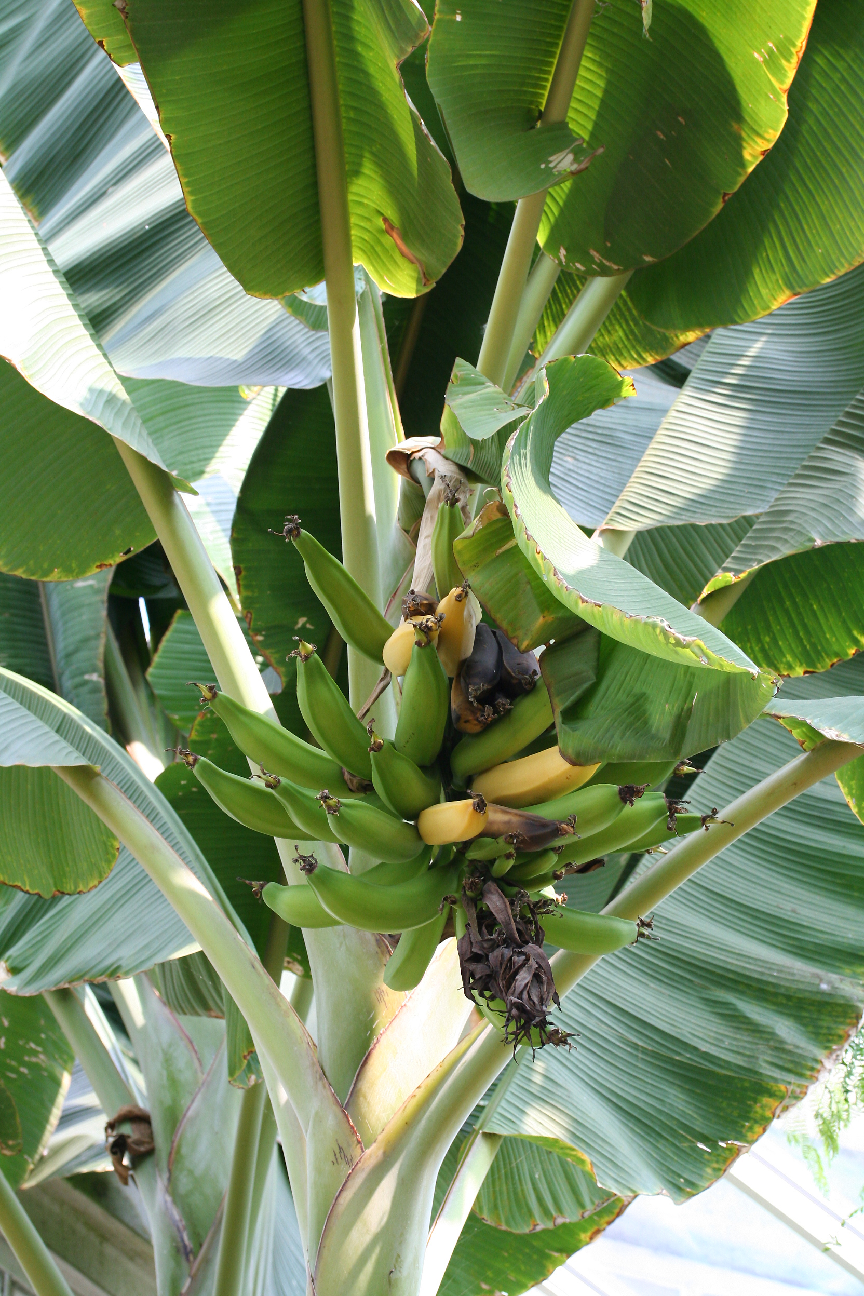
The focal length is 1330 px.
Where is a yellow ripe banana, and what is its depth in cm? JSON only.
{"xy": [531, 779], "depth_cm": 107.5}
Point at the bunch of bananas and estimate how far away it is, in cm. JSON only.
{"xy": [433, 792], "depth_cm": 110.2}
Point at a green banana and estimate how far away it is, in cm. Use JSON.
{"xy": [276, 745], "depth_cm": 110.8}
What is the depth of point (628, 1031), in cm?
161.0
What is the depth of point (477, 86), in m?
1.408
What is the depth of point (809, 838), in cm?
162.5
